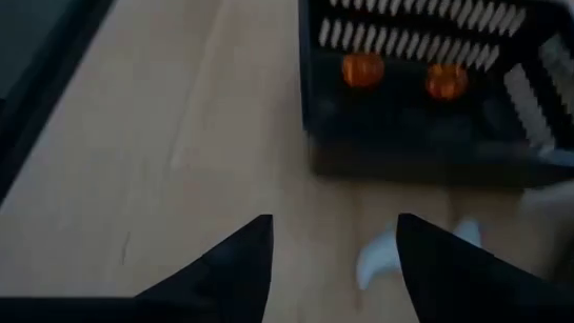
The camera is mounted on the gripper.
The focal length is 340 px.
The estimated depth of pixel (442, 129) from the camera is 19.8 centimetres.
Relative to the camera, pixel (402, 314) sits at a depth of 14.2 centimetres.
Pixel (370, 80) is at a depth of 20.0 centimetres.
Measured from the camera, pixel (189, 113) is 17.5 centimetres away.
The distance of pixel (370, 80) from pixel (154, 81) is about 11.9 centimetres.
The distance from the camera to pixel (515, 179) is 15.9 centimetres.
